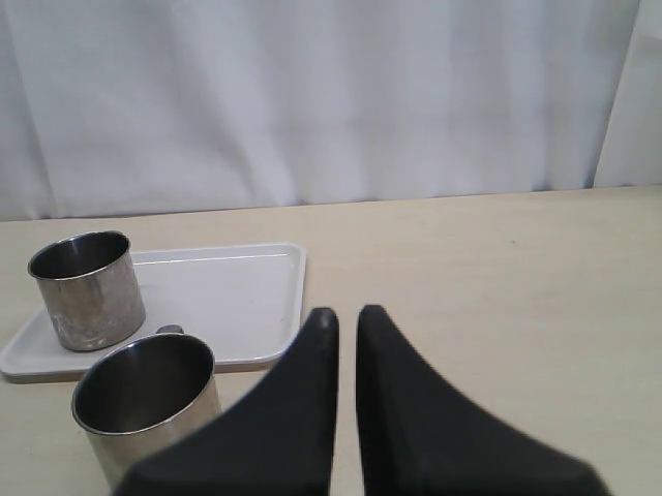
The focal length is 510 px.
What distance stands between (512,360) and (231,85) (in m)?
0.462

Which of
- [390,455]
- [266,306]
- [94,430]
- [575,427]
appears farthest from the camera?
[266,306]

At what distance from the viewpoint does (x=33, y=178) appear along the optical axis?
2.376ft

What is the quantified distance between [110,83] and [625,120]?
0.665 metres

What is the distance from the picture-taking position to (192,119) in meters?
0.677

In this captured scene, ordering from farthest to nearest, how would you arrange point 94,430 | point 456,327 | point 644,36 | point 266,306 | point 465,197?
point 465,197, point 644,36, point 266,306, point 456,327, point 94,430

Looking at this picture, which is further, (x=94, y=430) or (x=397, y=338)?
(x=94, y=430)

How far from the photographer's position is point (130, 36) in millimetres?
623

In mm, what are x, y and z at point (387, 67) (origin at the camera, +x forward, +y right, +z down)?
(639, 71, -200)

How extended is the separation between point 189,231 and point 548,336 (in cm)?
45.7

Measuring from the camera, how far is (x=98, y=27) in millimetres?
619

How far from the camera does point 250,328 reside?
1.605 ft

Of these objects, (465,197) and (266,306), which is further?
(465,197)

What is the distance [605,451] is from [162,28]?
612 millimetres

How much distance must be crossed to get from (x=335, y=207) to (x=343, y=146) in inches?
3.59

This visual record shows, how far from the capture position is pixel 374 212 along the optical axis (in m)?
0.706

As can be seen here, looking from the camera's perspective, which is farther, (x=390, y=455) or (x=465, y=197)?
(x=465, y=197)

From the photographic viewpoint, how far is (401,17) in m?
0.608

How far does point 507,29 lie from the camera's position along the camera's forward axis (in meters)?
0.614

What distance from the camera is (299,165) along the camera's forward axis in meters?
0.710

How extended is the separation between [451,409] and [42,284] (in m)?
0.461

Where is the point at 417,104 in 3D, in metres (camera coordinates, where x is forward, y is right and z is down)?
(0.663, 0.113, -0.159)

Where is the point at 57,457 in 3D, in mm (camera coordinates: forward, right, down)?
(371, -197, 166)
